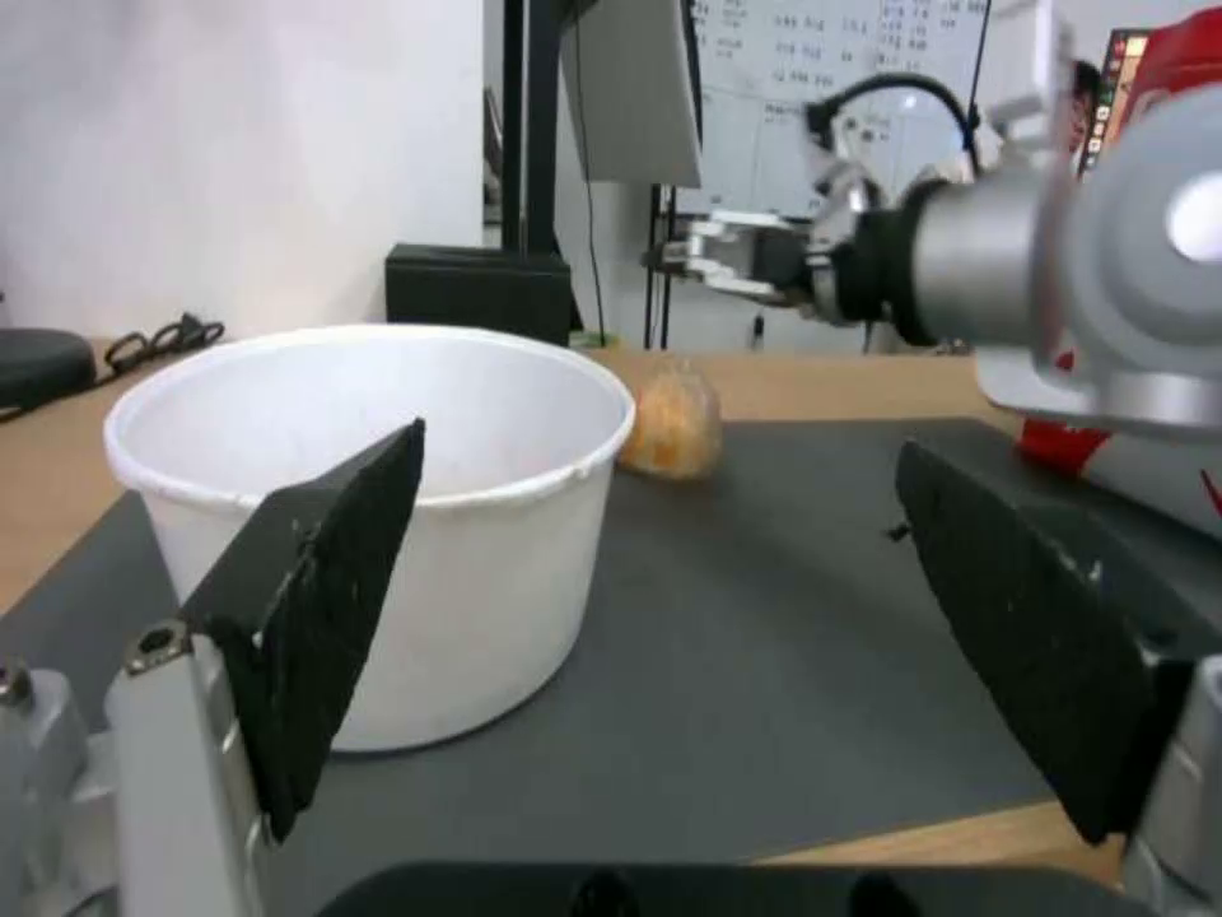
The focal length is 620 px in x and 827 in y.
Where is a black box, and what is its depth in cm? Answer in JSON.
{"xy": [472, 288], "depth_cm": 68.0}
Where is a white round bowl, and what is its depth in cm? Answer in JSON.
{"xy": [248, 418], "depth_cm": 34.3}
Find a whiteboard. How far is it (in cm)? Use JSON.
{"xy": [774, 55], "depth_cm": 277.4}
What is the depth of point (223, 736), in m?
0.07
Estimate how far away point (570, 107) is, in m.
1.98
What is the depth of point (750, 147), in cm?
286.0
